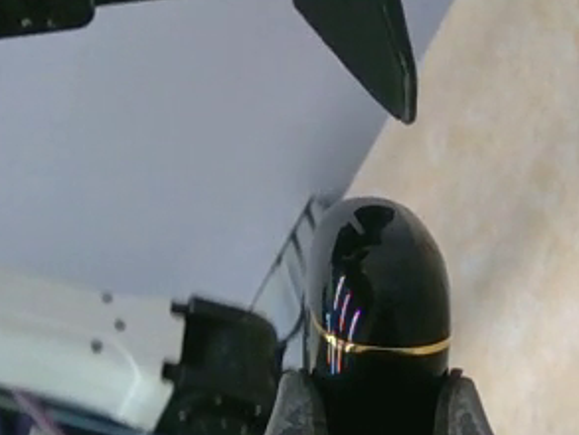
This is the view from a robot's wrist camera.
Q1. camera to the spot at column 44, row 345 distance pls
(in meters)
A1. That's 0.492 m.

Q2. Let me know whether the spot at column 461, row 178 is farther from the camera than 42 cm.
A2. yes

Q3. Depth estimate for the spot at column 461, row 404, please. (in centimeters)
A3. That's 12.2 cm.

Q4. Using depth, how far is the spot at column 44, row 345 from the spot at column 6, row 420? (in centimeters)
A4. Somewhere around 108.4 cm.

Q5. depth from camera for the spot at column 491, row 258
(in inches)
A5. Around 20.7 in.

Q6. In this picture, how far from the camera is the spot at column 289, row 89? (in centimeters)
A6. Somewhere near 80.1 cm.

